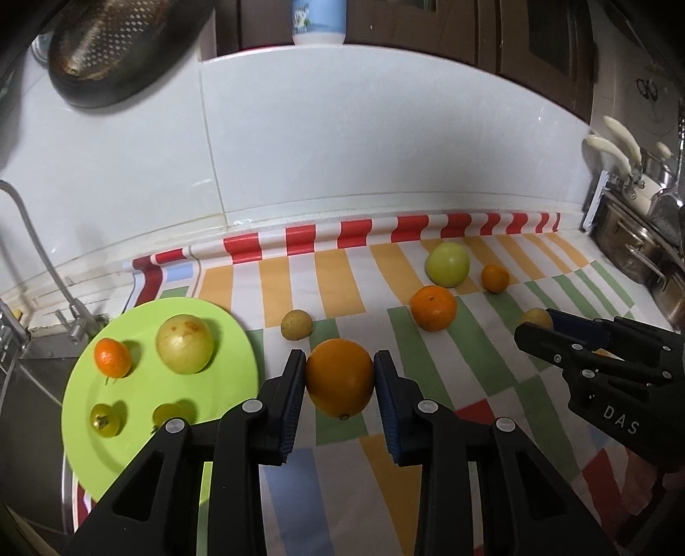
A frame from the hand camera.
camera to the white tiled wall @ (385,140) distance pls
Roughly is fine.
27 centimeters
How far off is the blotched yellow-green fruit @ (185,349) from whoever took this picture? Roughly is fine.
17 centimeters
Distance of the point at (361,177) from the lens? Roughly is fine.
29 centimeters
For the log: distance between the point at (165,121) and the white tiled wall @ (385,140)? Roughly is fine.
25 centimeters
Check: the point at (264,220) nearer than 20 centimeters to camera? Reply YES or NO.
NO
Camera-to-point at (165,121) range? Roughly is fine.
19 centimeters
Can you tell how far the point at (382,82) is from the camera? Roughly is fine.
22 centimeters
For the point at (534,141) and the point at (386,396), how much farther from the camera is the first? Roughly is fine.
20 centimeters
